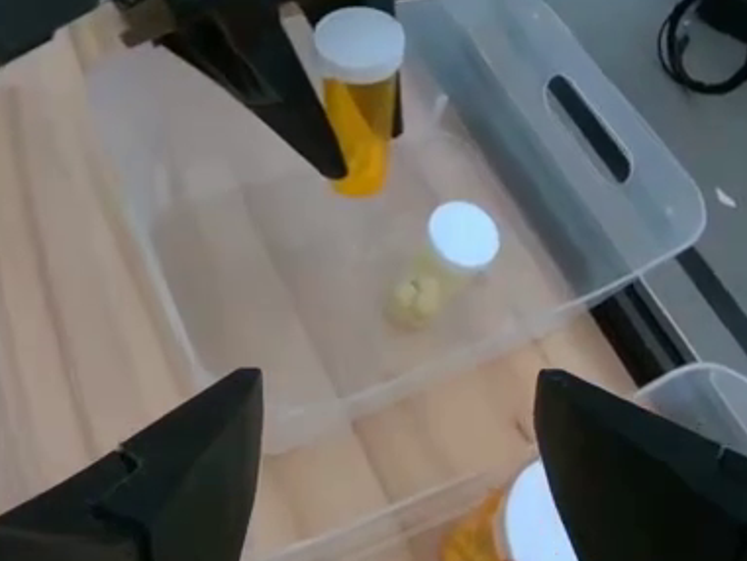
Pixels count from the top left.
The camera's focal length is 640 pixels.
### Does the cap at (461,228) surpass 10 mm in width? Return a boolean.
true

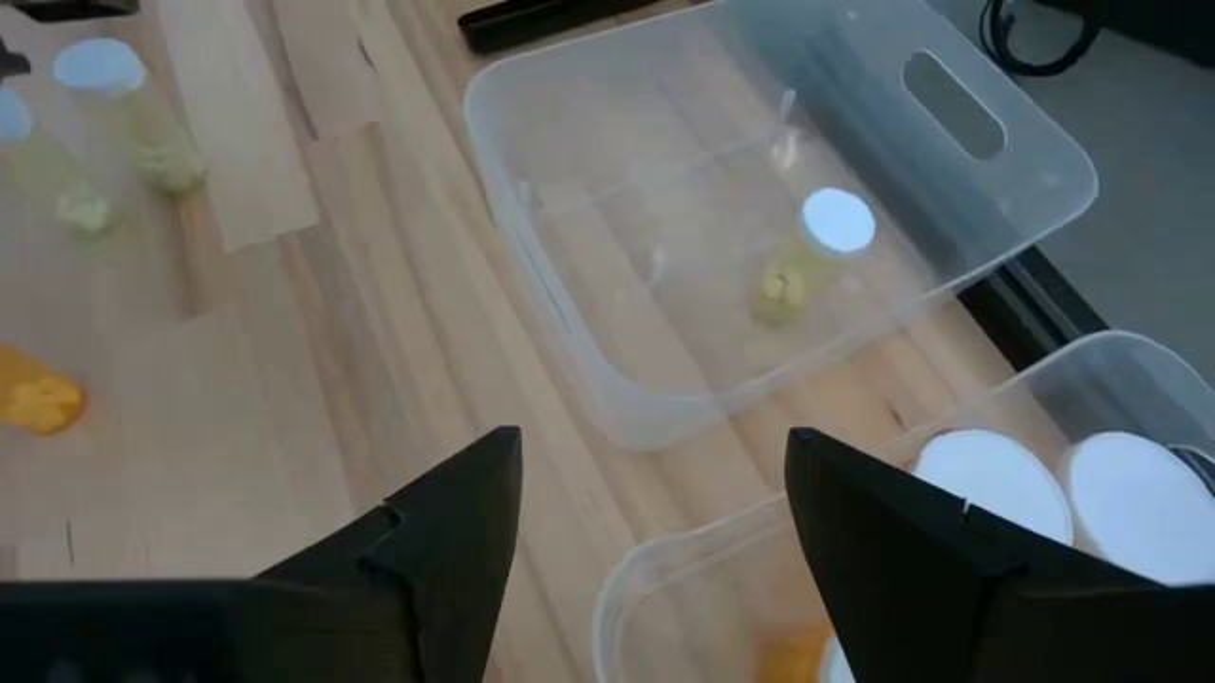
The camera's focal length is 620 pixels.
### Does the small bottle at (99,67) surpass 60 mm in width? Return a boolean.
false

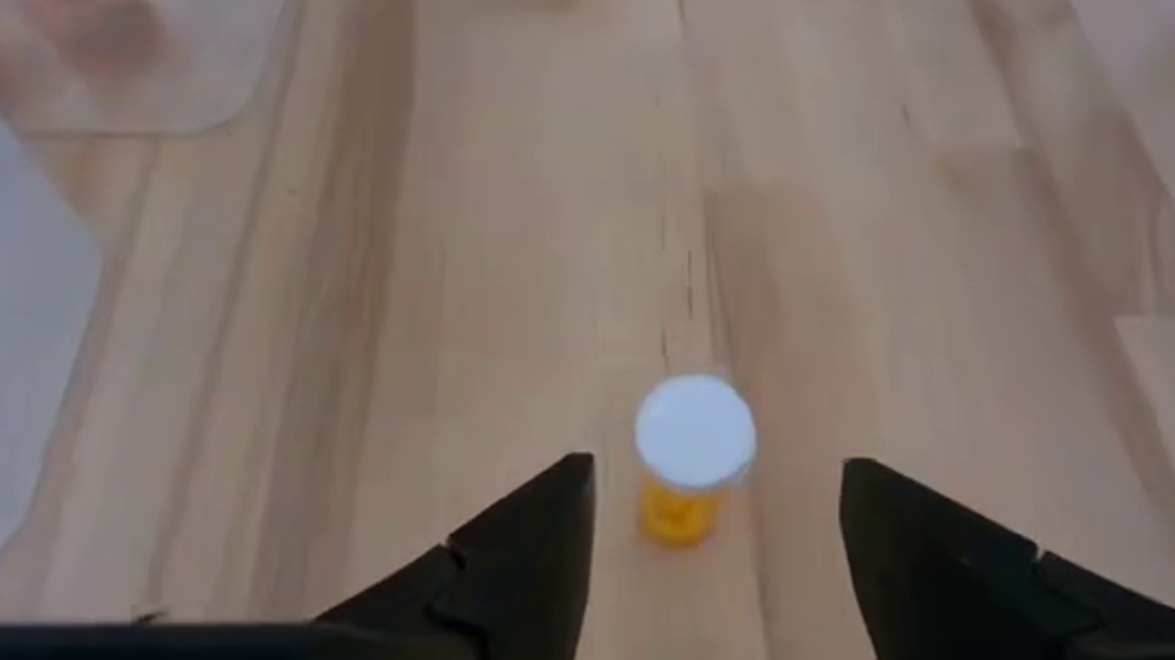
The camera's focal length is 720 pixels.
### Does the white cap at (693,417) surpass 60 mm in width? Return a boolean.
false

